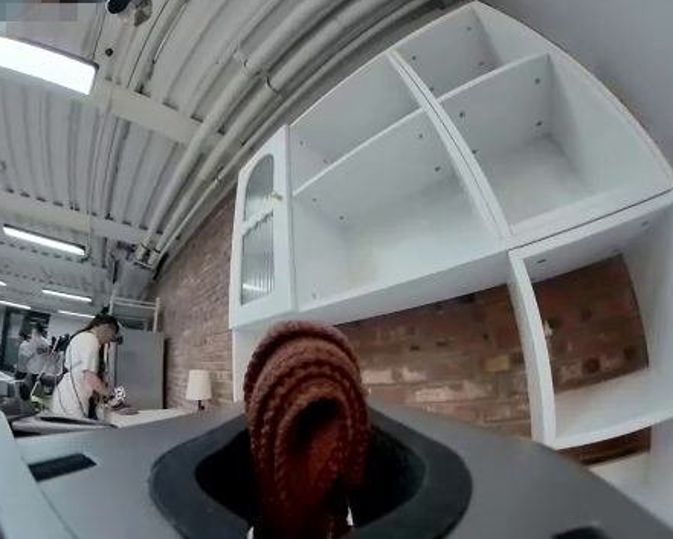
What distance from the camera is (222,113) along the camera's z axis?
1.155 m

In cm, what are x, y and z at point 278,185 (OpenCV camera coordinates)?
(-16.7, -24.9, 64.5)

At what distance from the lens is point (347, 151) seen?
0.838 m

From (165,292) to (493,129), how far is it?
135.03 inches

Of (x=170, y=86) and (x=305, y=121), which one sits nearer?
(x=305, y=121)

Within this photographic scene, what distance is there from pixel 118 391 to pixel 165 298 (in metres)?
1.427

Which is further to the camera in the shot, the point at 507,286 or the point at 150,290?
the point at 150,290

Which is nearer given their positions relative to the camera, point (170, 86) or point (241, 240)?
point (241, 240)

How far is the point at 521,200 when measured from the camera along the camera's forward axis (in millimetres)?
472

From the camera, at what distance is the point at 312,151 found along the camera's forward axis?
0.791 metres

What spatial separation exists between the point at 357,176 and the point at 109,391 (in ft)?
8.851

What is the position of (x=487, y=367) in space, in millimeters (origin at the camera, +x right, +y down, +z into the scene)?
(376, 234, 493)

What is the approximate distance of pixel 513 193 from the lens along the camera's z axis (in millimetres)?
486

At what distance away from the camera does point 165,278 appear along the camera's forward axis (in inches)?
107.01

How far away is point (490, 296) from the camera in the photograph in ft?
1.748

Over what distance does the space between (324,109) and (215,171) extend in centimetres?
130.1

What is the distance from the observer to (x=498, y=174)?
51.5cm
